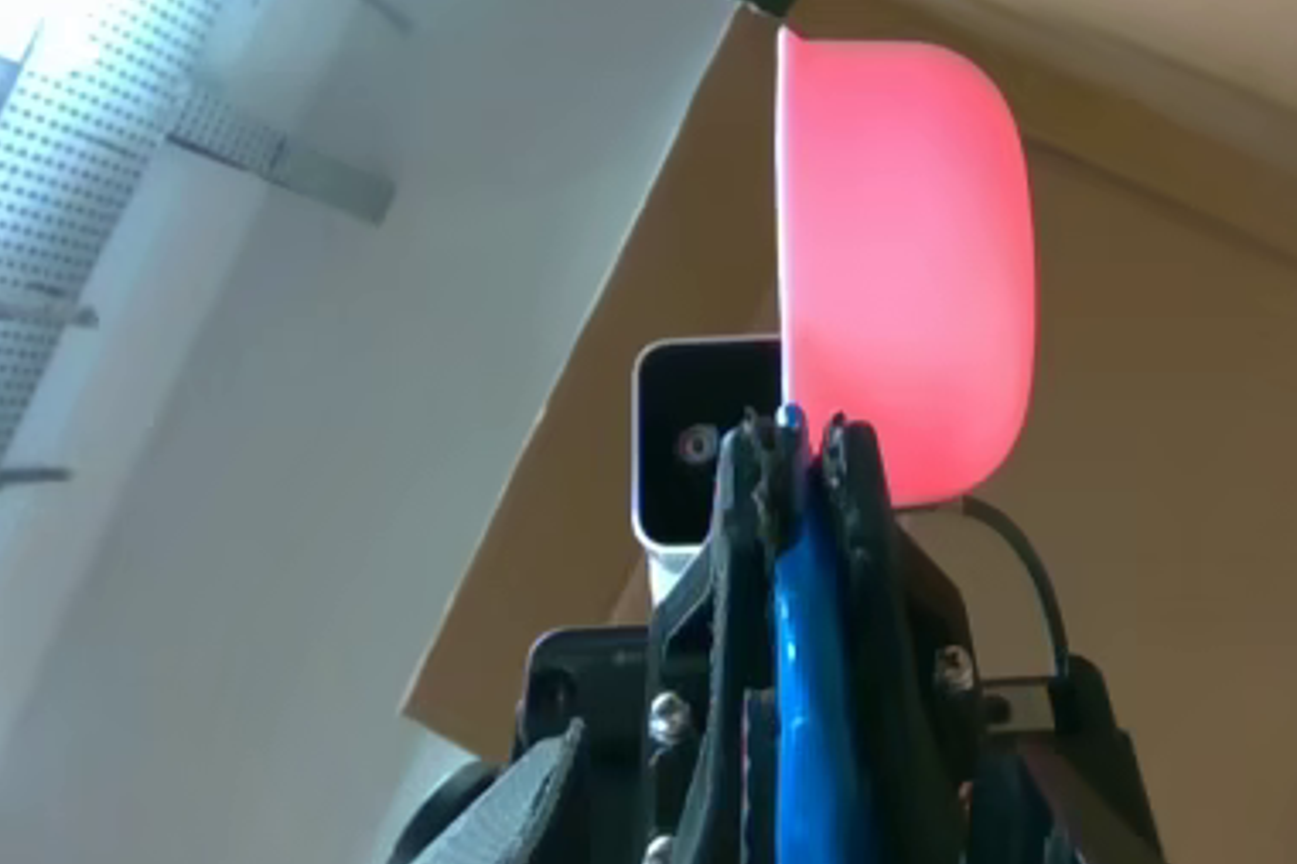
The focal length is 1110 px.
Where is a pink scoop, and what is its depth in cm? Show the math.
Location: (902, 175)
Edge pixels: (779, 268), (1032, 268)
Apparent size = 1032 − 779 = 253 px
True size ≈ 3.2 cm
Distance from the camera = focal length × true size / apparent size = 1110 × 3.2 / 253 = 14.0 cm
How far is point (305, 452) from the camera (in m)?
2.193
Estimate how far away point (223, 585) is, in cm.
217.9
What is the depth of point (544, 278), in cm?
218.9
